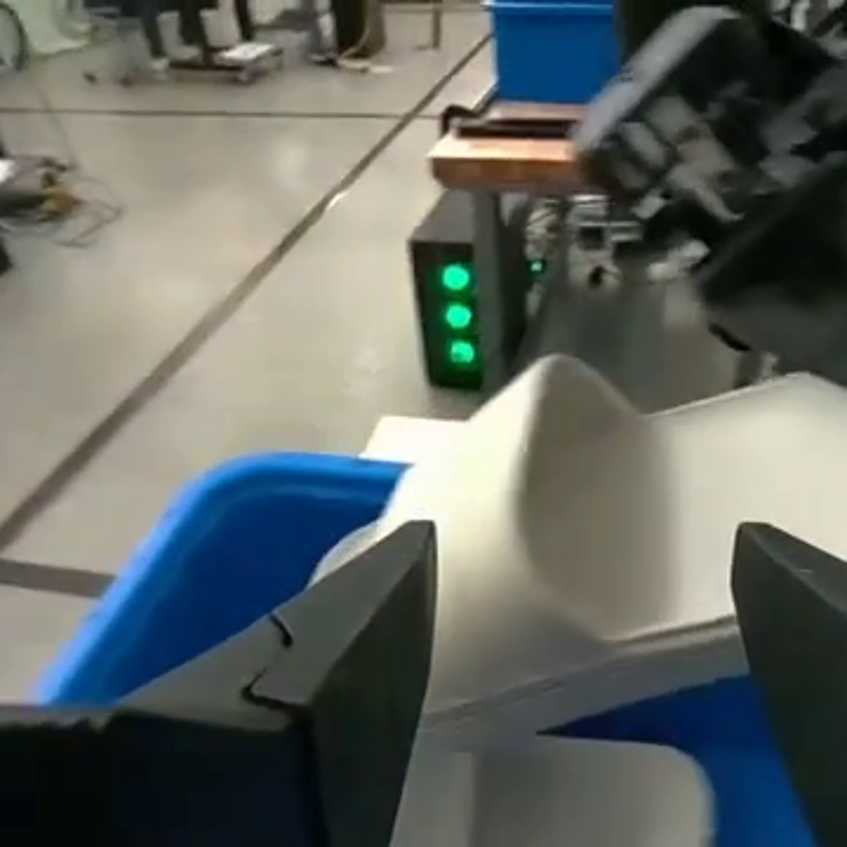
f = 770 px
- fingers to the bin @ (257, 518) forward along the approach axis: 27.3 cm
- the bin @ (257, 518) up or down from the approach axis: down
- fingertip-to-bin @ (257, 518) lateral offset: left by 15.9 cm
